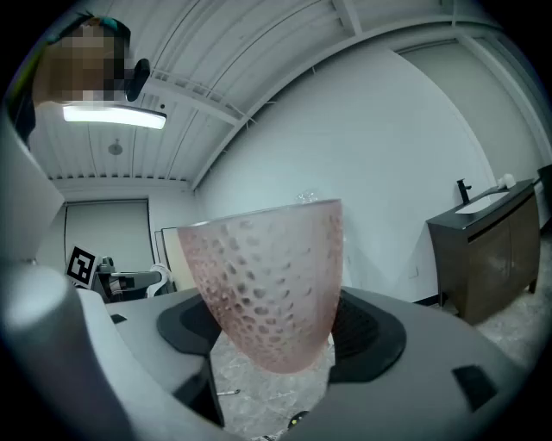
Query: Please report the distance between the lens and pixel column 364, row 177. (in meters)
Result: 0.943 m, roughly.
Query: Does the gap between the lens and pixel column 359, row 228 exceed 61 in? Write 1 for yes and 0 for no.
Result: 0
